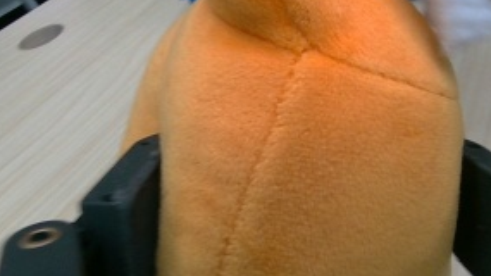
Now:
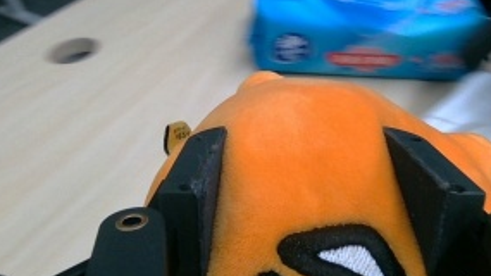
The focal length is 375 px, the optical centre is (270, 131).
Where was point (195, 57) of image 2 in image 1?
[149, 23]
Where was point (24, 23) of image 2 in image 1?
hidden
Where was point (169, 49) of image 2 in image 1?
[126, 20]
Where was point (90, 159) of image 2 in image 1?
[37, 122]
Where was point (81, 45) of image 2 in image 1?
[51, 31]
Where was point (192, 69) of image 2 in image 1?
[143, 33]
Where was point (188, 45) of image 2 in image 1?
[144, 14]
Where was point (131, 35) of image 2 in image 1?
[95, 14]
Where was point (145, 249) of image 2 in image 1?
on the gripper
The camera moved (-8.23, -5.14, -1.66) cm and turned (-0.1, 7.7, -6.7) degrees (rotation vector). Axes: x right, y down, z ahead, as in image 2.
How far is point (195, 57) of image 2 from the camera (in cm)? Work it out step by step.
In image 1: (149, 23)
Lens distortion: small
Corrected for the turn = (149, 23) rotated by (0.1, -7.7, 6.7) degrees = (105, -1)
Shift in x = 105 - 195 = -90 px
Pixels from centre = 105 - 270 = -165 px
Depth = (focal length × move right - pixels from centre × move ahead) / shift = (375 × (-8.23) - (-165) × (-1.66)) / (-90) = (-3086.25 - 273.9) / (-90) = -3360.15 / (-90) = 37.3 cm
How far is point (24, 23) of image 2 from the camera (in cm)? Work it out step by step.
In image 1: hidden, so can't triangulate
Estimated depth ≈ 173.3 cm
